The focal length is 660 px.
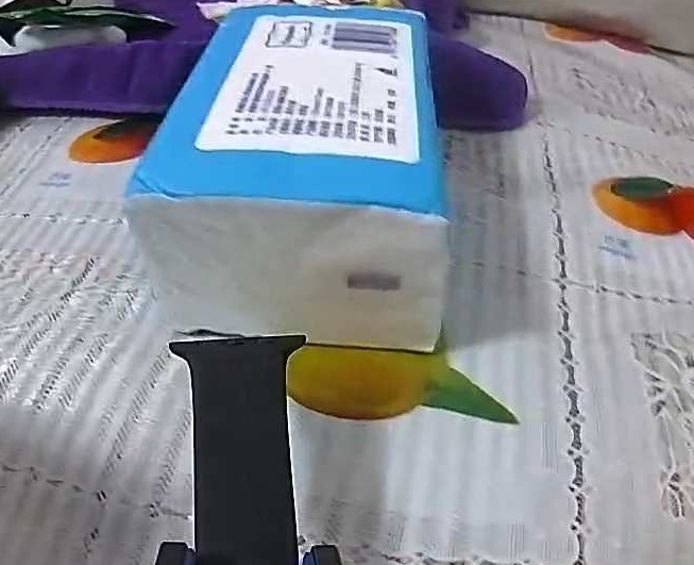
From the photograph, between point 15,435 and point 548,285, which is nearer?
point 15,435

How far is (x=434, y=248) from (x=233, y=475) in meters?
0.082

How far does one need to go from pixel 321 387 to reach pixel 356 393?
0.035 ft

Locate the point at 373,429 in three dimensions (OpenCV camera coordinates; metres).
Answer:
(0.008, 0.041, 0.181)

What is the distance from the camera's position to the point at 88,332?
0.207 m

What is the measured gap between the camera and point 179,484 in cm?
16.5

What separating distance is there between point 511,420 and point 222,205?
0.102 meters

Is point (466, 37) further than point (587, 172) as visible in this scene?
Yes

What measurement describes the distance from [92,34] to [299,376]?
0.294m

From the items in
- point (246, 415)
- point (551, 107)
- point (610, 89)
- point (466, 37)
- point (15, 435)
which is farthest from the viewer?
point (466, 37)

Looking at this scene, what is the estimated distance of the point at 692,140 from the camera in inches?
13.12

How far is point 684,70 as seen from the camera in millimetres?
423

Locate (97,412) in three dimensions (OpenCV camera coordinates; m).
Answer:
(-0.074, 0.038, 0.182)

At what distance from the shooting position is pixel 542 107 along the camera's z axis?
0.342 m

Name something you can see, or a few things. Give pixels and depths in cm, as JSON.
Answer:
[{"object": "black watch strap", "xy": [244, 514], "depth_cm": 12.3}]

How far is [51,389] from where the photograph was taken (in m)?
0.187

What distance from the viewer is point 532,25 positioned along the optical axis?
0.454 meters

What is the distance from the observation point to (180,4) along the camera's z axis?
18.37 inches
